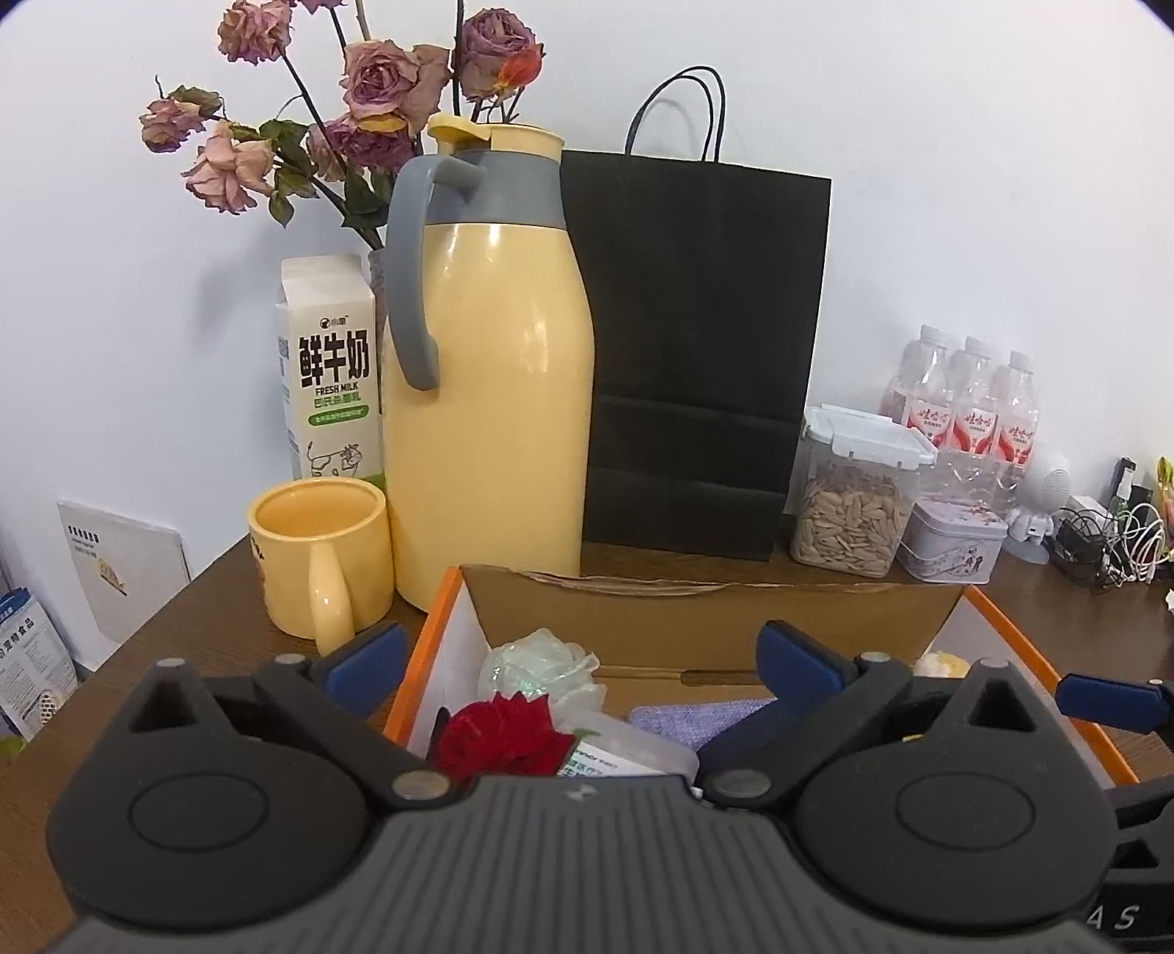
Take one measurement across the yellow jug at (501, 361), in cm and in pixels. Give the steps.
Real span ≈ 13.0 cm
Opposite edges: (382, 361), (593, 361)
Span in the image = 593 - 382 = 211 px
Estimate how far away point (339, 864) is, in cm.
4.2
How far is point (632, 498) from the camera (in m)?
0.464
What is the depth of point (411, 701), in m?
0.191
